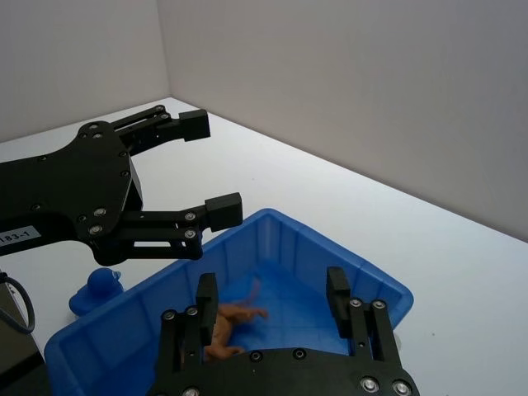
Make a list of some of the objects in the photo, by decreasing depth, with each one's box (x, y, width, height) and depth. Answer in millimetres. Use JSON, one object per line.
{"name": "blue rubber duck", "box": [69, 268, 55, 48], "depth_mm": 325}
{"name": "orange toy animal", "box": [205, 283, 63, 78], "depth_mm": 310}
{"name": "blue plastic bin", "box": [45, 210, 368, 186], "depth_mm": 278}

